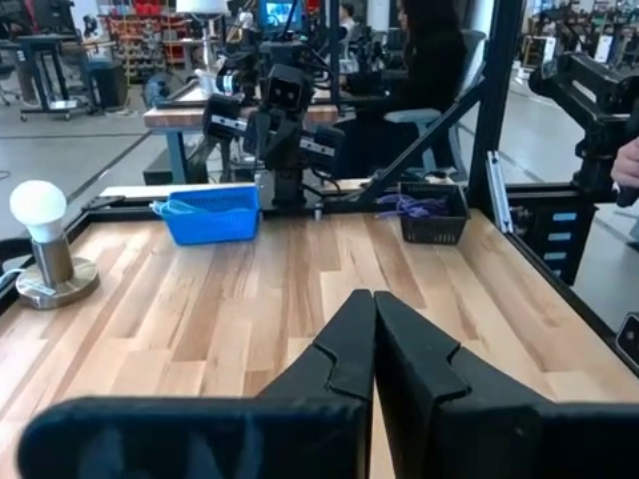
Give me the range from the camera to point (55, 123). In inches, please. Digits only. 205.1
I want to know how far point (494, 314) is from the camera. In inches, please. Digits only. 21.1
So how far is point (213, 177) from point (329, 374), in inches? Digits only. 96.1
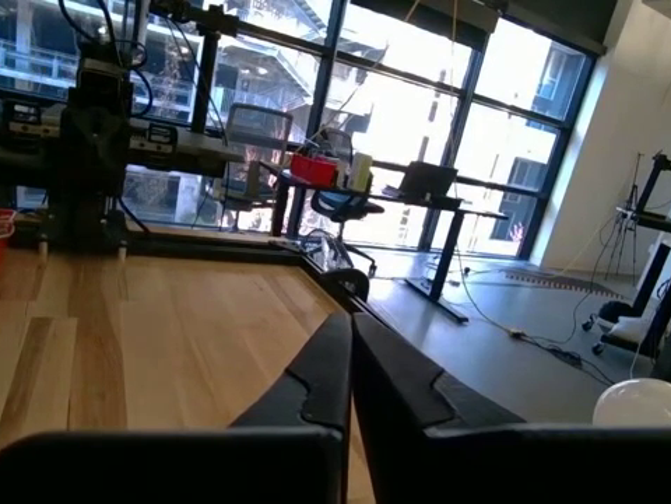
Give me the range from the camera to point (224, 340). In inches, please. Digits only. 20.4
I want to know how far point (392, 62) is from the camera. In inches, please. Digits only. 158.1
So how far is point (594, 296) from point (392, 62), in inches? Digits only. 122.8
